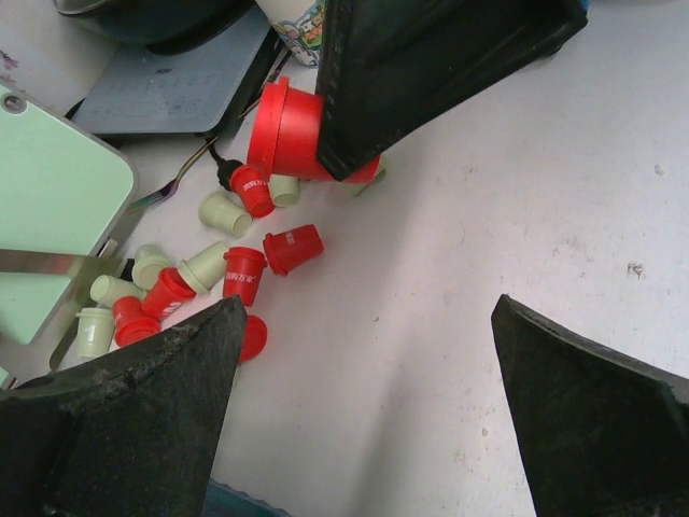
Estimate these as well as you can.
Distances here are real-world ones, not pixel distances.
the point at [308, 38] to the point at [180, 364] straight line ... 41.4 cm
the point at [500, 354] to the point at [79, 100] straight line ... 63.8 cm
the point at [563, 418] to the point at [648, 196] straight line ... 22.2 cm
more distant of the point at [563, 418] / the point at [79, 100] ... the point at [79, 100]
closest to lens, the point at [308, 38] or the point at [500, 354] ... the point at [500, 354]
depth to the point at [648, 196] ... 25.7 cm
